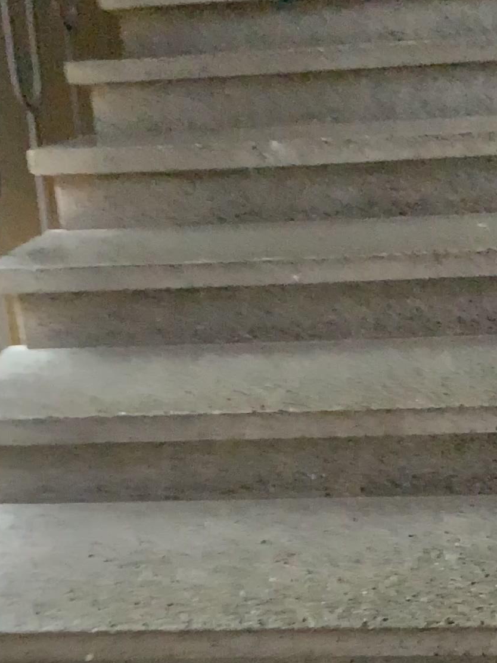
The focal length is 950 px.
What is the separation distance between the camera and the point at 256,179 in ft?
6.49

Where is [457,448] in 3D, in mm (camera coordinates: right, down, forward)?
(316, 176, 1425)

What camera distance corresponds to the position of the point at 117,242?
5.98 feet

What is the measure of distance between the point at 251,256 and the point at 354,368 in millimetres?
387

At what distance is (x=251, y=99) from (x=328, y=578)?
4.18 feet

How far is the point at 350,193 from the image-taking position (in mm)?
1922

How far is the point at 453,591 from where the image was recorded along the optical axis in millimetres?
1181

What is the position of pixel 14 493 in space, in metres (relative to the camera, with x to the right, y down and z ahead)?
(-0.37, 0.25, 1.48)

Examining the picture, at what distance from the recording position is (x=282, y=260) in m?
1.72

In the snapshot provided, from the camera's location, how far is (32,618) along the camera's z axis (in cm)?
119

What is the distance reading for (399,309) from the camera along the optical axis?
166cm

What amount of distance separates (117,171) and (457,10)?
95 cm

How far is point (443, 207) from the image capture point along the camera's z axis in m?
1.89

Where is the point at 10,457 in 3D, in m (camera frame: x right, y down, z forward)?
(-0.37, 0.20, 1.48)

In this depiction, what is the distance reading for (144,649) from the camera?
1140mm

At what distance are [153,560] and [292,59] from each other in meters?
1.27
